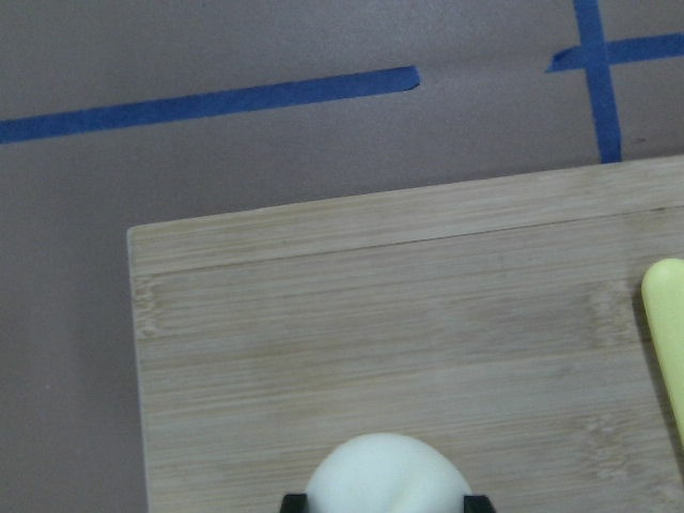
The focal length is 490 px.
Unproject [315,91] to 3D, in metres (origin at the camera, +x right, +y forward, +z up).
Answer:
(-0.011, 0.202, 0.067)

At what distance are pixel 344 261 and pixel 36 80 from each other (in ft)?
0.496

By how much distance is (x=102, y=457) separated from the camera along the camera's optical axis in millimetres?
189

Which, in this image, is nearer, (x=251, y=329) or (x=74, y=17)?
(x=251, y=329)

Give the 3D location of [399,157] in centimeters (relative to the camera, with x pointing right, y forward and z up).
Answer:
(2.2, 19.8, 3.9)

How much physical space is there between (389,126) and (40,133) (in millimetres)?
144

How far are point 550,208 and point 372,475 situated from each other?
0.110 meters

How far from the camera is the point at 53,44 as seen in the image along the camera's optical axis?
207mm

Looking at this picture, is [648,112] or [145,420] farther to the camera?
[648,112]

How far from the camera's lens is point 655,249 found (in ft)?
0.571

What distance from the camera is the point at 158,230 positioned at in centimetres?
18.1

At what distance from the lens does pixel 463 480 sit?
0.157 meters

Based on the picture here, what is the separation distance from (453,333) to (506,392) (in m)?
0.027

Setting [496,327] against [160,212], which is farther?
[160,212]

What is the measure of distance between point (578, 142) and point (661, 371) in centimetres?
9.0

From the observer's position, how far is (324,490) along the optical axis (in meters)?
0.150

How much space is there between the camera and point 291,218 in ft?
0.593

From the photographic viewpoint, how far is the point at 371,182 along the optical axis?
7.76 inches

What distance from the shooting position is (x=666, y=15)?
0.657 feet

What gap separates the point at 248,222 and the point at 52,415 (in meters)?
0.108

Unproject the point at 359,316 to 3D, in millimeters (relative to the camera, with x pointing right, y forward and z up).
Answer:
(6, 176, -22)
